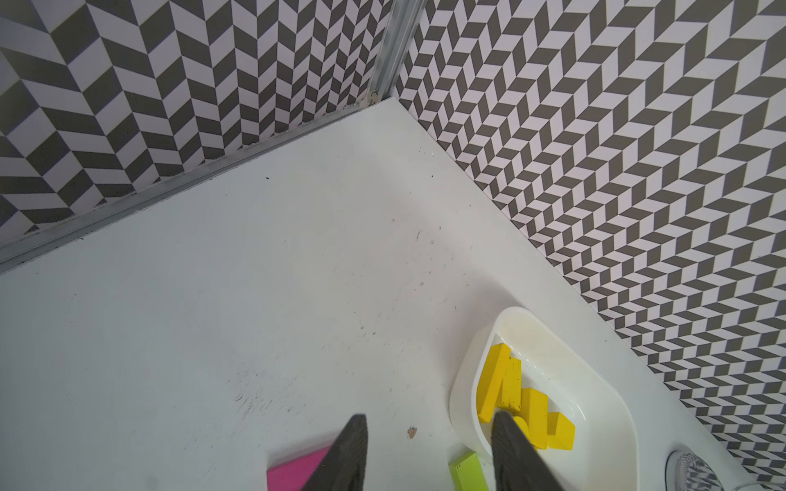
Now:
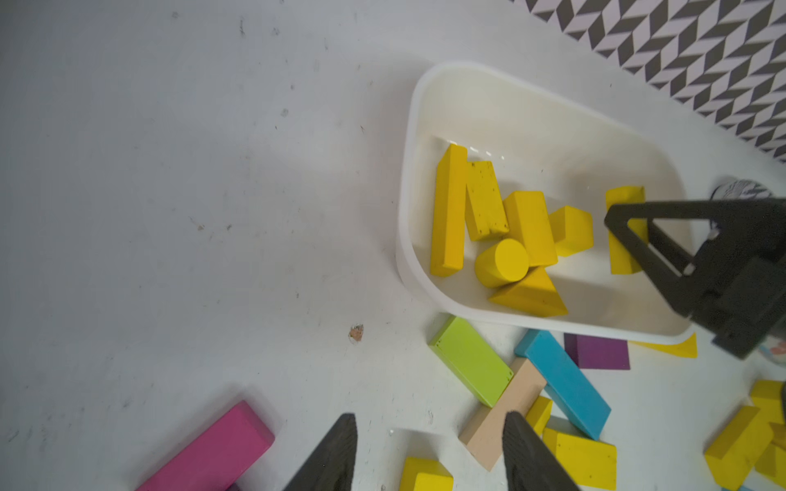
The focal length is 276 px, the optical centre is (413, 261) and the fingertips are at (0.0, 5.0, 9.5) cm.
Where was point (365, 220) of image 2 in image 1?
[440, 361]
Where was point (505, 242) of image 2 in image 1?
[517, 418]
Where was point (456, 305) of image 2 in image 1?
[485, 443]
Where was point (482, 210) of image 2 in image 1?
[508, 389]
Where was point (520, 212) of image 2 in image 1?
[531, 402]
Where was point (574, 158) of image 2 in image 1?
[574, 386]
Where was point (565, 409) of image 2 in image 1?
out of view
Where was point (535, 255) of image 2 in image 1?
[533, 436]
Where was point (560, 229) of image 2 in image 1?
[553, 426]
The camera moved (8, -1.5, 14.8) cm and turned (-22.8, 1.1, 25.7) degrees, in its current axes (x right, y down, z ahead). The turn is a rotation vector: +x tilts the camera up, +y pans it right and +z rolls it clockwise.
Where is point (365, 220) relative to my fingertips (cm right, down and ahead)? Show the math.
Same point in image 1: (440, 361)
Lens distortion: small
With the camera's turn undone = (440, 361) rotated by (22.8, -1.1, -25.7) degrees = (448, 231)
Shift in x = 448 - 365 = 83 px
Pixels from centre = 448 - 413 = 35 px
Depth = (focal length * move right - pixels from centre * move ahead) / shift = (276 * 8 - 35 * 14.8) / 83 = (2208 - 518) / 83 = 1690 / 83 = 20.4 cm
Right of the camera ~ -3.6 cm
Down from the camera ~ -2.8 cm
From the fingertips = (right, down, depth) - fingertips = (-3.6, -2.8, 20.4) - (0.0, 5.0, 9.5) = (-3.6, -7.8, 10.9) cm
If I closed now, would that point be between the fingertips? no
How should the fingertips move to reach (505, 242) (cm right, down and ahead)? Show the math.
Same point in image 1: (517, 418)
Lens distortion: small, but non-square pixels can throw off triangulation
Estimated depth ~ 21.2 cm
Right of the camera = (x - centre x) * depth / focal length = (505 - 413) * 21.2 / 276 = 7.1 cm
Down from the camera = (y - centre y) * depth / focal length = (242 - 261) * 21.2 / 276 = -1.5 cm
From the fingertips = (right, down, depth) - fingertips = (7.1, -1.5, 21.2) - (0.0, 5.0, 9.5) = (7.1, -6.5, 11.7) cm
If I closed now, would that point be between the fingertips? no
